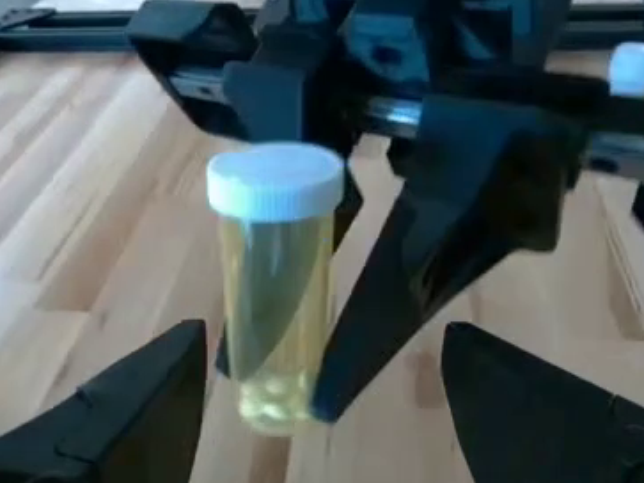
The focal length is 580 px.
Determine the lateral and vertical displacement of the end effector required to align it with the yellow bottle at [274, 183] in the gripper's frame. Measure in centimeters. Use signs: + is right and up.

-1, +3

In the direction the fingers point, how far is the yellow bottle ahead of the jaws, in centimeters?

2

